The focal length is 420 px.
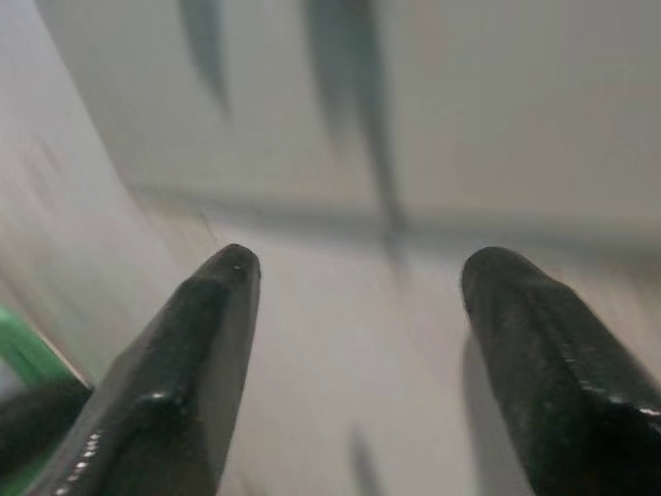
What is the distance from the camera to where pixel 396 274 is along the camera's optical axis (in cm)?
14.9

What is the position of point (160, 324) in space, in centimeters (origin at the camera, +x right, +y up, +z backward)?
(-2.7, -1.3, -6.6)

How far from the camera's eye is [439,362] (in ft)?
0.51

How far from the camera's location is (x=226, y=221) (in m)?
0.20

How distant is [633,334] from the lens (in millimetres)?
105

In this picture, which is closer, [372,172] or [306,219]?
[372,172]

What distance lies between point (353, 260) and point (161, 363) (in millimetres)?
108

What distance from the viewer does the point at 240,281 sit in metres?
0.08

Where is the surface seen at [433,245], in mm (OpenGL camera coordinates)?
(32, -1, -131)

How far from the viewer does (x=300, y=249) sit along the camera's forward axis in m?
0.18

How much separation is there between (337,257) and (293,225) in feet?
0.07

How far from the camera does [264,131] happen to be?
0.517 ft

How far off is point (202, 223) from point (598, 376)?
0.20m

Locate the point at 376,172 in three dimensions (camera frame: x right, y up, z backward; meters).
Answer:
(0.015, 0.022, -0.131)

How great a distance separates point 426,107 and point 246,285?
0.07 m

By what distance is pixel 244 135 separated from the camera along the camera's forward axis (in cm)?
16.8

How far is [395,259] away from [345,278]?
31 millimetres

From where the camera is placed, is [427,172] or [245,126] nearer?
[427,172]

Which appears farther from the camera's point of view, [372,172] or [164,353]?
[372,172]

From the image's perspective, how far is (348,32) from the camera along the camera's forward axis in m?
0.12

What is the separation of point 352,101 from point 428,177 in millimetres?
32

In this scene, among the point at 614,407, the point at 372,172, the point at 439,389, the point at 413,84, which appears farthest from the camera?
the point at 439,389

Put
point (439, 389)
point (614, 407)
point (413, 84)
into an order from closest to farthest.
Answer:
1. point (614, 407)
2. point (413, 84)
3. point (439, 389)
